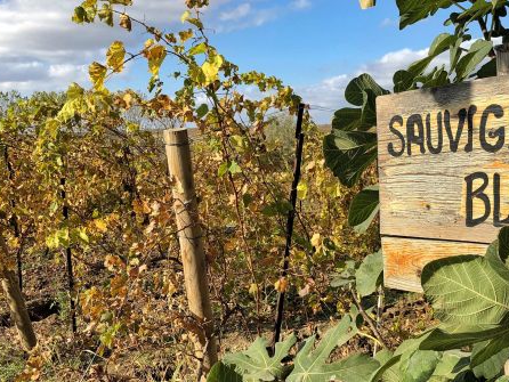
Q1. Find the depth of the wooden post at pixel (190, 238).
A1. Approximately 15.3 ft.

